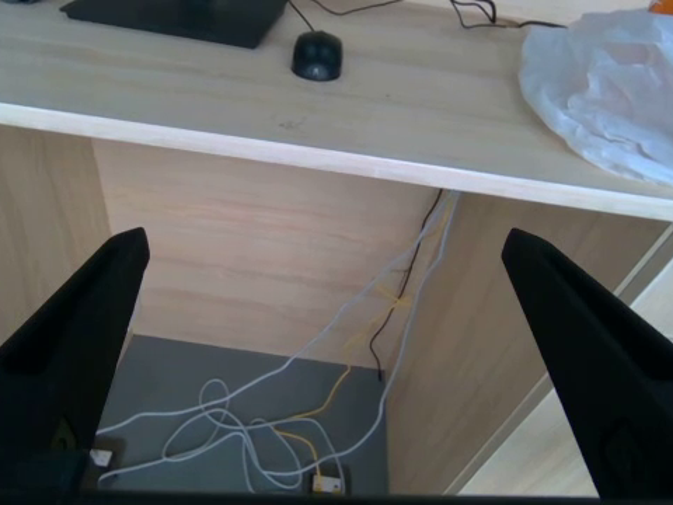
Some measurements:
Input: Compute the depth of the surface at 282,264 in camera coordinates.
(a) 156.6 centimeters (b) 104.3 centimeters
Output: b
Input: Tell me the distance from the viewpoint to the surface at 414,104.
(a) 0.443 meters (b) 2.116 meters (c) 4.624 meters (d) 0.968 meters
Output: a
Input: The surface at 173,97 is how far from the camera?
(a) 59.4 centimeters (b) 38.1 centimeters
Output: b
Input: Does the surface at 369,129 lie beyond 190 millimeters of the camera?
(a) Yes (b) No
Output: a
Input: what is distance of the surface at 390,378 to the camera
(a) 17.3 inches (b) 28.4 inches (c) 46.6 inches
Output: c
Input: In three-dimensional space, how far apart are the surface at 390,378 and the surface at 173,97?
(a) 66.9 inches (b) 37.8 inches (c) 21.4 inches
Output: b
